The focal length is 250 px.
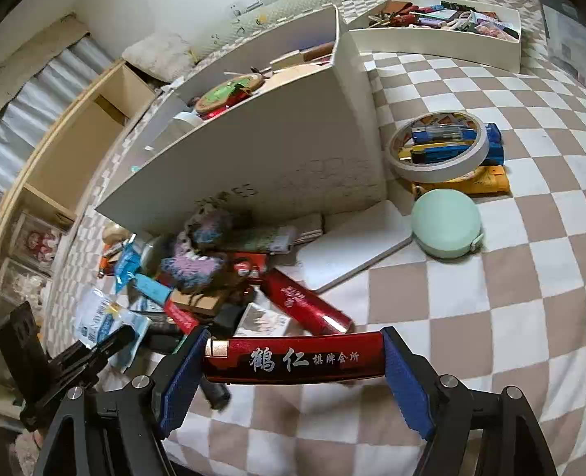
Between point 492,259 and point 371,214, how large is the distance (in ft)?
0.30

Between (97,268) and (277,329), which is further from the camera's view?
(97,268)

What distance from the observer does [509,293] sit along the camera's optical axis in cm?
10.7

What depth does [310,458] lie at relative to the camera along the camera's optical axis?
4.45 inches

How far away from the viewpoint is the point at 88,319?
0.656ft

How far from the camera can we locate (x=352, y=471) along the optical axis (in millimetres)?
98

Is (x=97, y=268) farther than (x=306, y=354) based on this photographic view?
Yes

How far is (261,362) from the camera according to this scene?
9.3cm

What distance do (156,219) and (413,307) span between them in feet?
0.83

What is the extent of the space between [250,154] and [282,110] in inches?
1.64

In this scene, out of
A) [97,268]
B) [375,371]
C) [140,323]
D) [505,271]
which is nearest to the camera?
[375,371]

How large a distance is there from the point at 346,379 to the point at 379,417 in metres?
0.05

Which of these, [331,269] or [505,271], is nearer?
[505,271]

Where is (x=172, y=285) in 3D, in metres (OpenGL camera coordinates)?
(-0.125, -0.047, -0.238)

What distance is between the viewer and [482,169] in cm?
14.3

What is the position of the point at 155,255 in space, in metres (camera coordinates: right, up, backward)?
(-0.157, -0.017, -0.258)

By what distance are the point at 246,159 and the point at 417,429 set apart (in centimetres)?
16.9

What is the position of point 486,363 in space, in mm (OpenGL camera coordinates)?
(107, -66, -96)

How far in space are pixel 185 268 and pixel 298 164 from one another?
0.13 m

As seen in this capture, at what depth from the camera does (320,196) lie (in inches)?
7.25

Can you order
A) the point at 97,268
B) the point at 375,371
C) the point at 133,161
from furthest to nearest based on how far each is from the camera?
the point at 97,268, the point at 133,161, the point at 375,371

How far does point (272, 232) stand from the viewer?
0.20 m

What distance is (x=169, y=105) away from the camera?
35.3 centimetres
